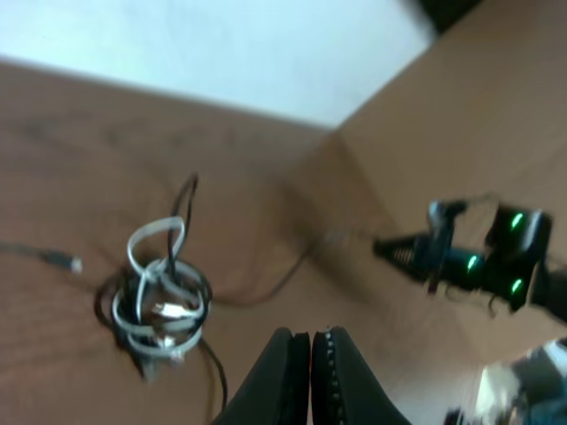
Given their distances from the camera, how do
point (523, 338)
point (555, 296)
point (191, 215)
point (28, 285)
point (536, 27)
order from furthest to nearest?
1. point (523, 338)
2. point (536, 27)
3. point (191, 215)
4. point (555, 296)
5. point (28, 285)

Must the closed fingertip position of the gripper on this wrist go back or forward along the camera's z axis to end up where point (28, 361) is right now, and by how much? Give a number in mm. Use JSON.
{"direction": "forward", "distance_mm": 216}

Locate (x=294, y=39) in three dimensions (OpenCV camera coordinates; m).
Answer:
(0.022, -0.311, 0.688)

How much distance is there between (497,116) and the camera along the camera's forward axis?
0.926 meters

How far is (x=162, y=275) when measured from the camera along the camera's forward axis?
43.1 centimetres

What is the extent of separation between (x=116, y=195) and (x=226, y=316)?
0.193 m

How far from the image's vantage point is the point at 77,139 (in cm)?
46.7

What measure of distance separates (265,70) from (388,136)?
1.638ft

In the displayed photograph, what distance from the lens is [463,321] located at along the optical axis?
3.445ft

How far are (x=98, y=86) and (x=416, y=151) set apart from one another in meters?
0.809

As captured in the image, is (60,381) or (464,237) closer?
(60,381)

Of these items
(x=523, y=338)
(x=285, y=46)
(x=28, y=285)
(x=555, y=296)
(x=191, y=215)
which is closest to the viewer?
(x=28, y=285)

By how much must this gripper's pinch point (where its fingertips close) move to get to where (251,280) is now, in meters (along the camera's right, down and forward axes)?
(-0.050, 0.061, 0.446)

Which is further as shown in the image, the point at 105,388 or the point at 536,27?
the point at 536,27

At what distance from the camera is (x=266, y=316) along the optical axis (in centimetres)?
52.1

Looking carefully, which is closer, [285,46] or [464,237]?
[285,46]

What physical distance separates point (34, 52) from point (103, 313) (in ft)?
1.045

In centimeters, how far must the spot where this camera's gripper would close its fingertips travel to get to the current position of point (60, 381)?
30.7

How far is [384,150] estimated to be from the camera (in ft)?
3.624

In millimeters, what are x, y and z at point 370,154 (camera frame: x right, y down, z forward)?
(261, -174, 1130)

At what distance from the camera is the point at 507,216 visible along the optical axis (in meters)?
0.463

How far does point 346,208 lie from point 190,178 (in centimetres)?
45.0

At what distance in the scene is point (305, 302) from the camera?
0.598m

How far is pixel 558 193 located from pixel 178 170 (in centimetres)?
87.5

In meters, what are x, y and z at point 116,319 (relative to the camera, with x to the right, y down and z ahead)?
(-0.155, 0.100, 0.370)

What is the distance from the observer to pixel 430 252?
0.501 meters

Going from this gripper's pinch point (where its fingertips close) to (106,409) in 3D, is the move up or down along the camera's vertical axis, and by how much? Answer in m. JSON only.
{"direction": "down", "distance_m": 0.131}
